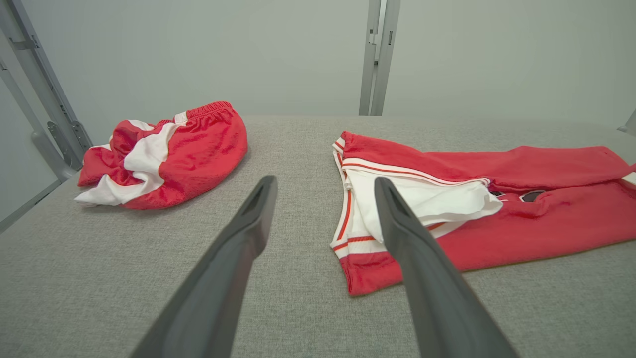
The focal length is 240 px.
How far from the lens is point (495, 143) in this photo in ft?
1.259

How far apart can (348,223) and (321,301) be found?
0.074m

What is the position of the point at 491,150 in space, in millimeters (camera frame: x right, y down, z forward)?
(264, -30, 364)

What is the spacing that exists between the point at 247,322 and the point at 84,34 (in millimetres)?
952

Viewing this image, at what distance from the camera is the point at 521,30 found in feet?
2.204

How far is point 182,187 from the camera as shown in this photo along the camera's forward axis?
0.848 feet

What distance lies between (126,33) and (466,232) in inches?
37.19

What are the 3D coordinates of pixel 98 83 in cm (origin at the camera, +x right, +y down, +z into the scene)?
(-70.9, -27.8, 75.4)

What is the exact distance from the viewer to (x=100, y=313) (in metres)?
0.180

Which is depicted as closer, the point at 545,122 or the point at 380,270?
the point at 380,270

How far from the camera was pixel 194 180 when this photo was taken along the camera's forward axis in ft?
0.874

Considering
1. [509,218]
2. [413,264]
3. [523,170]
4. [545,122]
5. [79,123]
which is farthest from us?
[79,123]

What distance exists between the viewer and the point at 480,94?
0.775 meters

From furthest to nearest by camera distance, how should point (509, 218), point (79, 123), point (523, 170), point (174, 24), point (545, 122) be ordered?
1. point (79, 123)
2. point (174, 24)
3. point (545, 122)
4. point (523, 170)
5. point (509, 218)

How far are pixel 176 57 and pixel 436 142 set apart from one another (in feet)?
2.487

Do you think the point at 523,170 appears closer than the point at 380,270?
No

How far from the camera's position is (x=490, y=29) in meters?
0.671

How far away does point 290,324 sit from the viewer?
178 millimetres

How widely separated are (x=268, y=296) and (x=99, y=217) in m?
0.215

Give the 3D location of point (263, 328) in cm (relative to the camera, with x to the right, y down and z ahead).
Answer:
(-4.0, 11.7, 17.6)

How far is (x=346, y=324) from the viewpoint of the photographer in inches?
7.05

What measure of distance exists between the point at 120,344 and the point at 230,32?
2.423 feet

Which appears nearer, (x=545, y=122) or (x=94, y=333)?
(x=94, y=333)
